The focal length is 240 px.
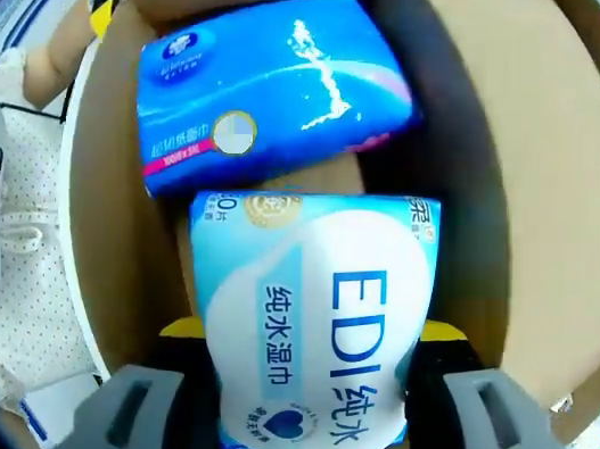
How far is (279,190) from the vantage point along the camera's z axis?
14.6 cm

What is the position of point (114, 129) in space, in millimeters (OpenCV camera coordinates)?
(-86, -42, 79)

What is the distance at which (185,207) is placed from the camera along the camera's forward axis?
0.140 meters

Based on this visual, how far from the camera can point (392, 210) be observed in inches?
2.63

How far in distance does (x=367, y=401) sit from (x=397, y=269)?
0.159 feet

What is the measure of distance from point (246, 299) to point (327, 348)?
2.8cm

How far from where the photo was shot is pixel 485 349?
6.9 centimetres

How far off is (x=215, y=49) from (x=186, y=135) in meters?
0.045

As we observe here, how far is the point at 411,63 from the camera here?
3.57 inches

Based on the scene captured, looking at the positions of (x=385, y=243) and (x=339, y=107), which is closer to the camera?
(x=385, y=243)

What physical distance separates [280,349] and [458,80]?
0.373 ft

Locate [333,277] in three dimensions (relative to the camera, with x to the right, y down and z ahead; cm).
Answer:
(0.9, 1.5, 6.5)

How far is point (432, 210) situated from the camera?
0.070 metres

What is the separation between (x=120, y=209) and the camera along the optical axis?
8.6 centimetres

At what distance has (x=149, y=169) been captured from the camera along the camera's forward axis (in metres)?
0.088

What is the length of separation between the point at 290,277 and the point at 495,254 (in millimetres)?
74

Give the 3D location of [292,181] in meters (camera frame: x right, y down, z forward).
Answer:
(-0.005, -0.026, 0.145)

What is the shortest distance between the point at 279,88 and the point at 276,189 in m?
0.068

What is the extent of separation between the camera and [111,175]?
0.079 meters

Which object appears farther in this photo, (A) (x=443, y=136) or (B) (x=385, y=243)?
(A) (x=443, y=136)

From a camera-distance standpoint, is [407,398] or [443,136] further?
[443,136]
